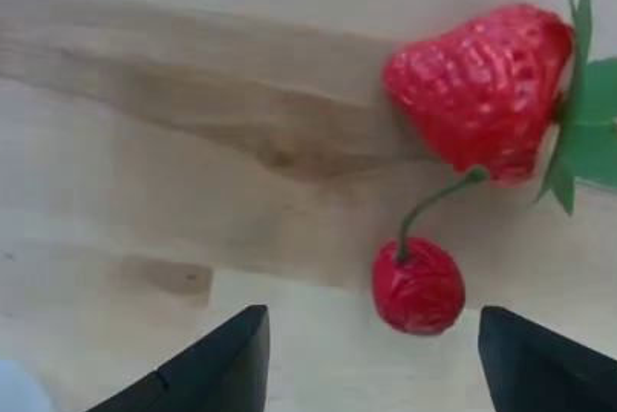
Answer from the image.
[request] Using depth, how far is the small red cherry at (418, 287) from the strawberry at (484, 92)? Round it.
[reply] Roughly 4 cm.
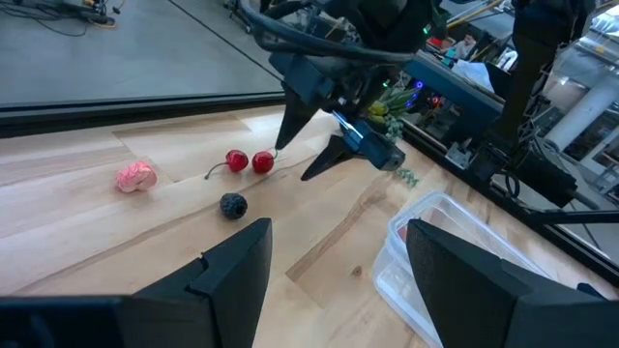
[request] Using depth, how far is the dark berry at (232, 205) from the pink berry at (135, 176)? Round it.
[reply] Roughly 8 cm.
